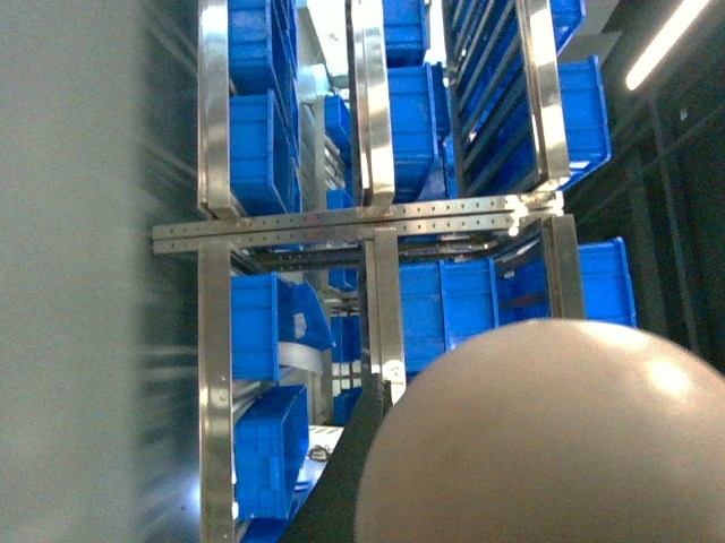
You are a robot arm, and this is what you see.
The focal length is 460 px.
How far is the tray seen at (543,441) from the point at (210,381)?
1.49 m

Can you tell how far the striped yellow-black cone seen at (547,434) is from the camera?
I don't see a striped yellow-black cone.

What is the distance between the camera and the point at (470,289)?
1.43 m

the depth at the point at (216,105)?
1.51 m

